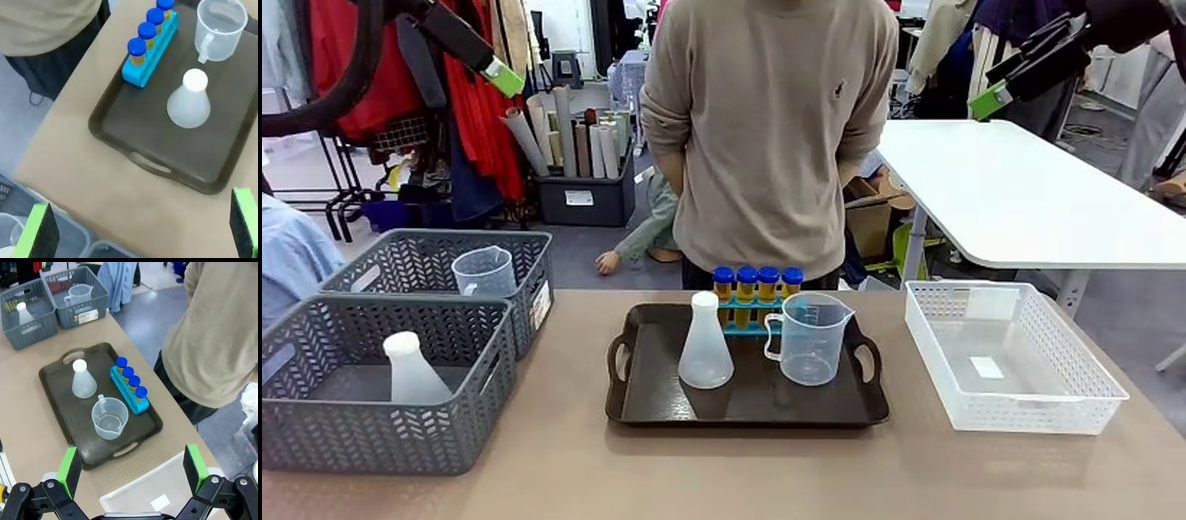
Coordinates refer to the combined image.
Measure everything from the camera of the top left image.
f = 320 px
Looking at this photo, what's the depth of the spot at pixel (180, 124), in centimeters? 60.6 cm
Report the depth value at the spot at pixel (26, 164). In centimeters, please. 62.8 cm
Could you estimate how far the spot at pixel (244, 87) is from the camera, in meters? 0.627 m
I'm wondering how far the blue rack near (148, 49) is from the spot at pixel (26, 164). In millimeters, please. 336 mm
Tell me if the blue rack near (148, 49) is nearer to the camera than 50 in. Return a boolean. true
